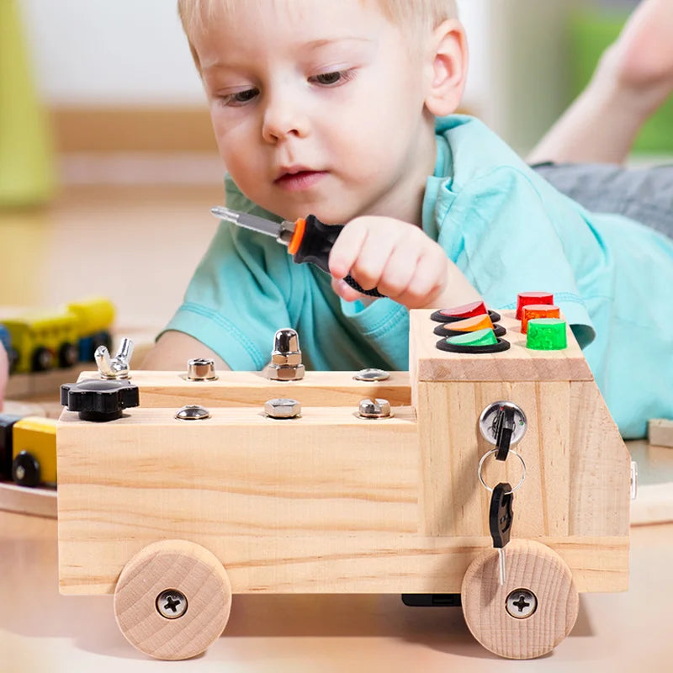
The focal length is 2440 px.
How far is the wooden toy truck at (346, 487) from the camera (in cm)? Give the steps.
Edge pixels: (57, 476), (634, 476)
Real span ≈ 23.7 cm
Apparent span = 634 − 57 = 577 px
Depth = focal length × real span / apparent span = 2440 × 23.7 / 577 = 100.2 cm
